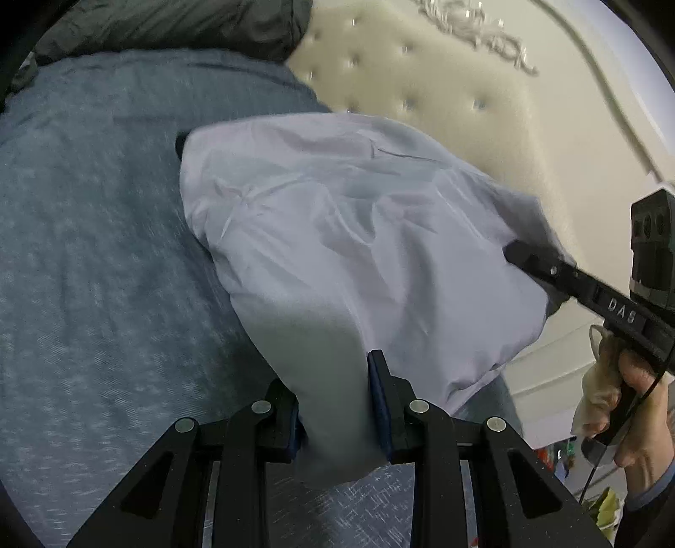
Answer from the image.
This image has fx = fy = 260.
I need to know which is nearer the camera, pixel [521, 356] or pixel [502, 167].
Pixel [502, 167] is nearer.

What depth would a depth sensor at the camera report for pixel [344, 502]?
The camera is 7 inches from pixel [344, 502].

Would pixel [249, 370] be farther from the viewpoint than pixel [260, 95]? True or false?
False

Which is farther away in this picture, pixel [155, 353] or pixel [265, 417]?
The farther one is pixel [155, 353].

